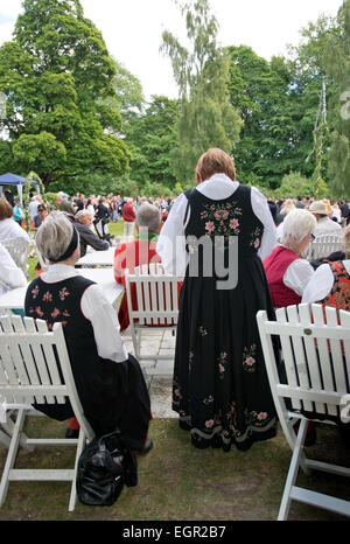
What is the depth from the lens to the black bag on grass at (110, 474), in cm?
207.6
